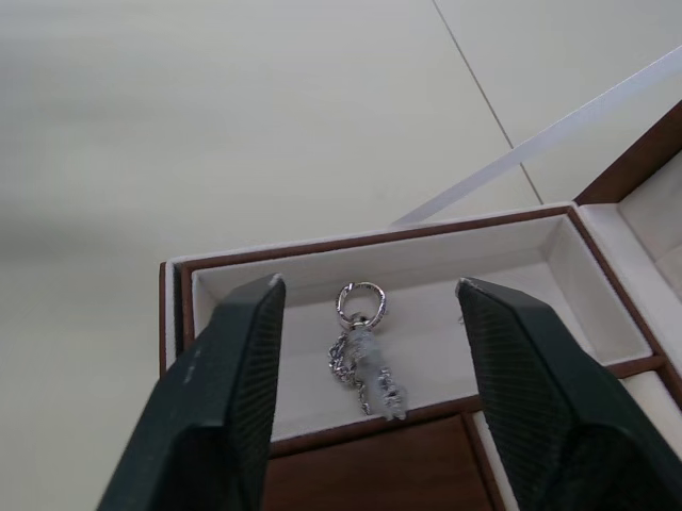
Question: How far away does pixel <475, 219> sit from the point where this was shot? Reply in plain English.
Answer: Depth: 0.178 metres.

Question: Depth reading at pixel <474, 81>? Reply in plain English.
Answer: Somewhere near 0.330 metres.

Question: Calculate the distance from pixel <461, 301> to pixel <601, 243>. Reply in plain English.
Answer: Close to 0.103 metres.

